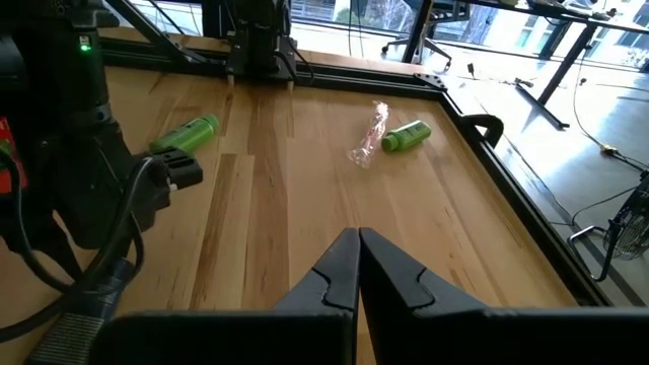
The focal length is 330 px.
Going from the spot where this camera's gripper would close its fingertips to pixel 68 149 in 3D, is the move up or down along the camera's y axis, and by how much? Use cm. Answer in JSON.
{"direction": "up", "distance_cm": 3.9}

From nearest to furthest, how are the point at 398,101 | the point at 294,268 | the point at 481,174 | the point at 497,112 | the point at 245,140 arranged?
the point at 294,268 < the point at 245,140 < the point at 481,174 < the point at 398,101 < the point at 497,112

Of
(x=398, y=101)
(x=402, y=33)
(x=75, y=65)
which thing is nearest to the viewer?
(x=75, y=65)

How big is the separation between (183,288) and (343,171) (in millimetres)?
250

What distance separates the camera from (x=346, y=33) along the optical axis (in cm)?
351.1

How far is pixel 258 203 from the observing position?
0.39 m

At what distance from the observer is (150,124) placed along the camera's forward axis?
0.47 meters

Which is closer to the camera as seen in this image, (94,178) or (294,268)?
(94,178)

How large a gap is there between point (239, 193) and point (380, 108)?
0.32 meters

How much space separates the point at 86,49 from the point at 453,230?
399 mm

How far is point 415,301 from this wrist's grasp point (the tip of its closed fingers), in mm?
49

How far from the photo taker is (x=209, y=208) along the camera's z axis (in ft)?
1.22

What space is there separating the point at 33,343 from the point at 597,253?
2.12m

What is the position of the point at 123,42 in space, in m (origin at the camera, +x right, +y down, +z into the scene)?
(-0.389, -0.261, 0.607)

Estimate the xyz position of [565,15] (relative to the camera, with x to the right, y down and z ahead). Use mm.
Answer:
(1622, -1151, 2248)

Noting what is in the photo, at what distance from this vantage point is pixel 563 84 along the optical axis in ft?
11.31

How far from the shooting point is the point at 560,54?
3582 millimetres

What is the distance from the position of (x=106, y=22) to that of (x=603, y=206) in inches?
101.39

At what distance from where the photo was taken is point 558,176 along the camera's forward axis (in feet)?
7.15

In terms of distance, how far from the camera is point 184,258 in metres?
0.32

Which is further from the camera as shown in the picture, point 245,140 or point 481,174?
point 481,174

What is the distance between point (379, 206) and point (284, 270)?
0.505ft

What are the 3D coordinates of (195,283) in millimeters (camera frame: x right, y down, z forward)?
(-126, 94, 303)

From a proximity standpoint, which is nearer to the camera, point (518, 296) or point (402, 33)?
point (518, 296)

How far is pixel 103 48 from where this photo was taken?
1.915 feet

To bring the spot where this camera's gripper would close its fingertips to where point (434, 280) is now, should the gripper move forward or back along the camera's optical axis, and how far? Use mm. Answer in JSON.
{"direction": "back", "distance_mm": 40}

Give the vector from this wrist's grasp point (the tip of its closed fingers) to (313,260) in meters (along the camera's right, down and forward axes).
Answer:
(-0.029, 0.064, 0.236)
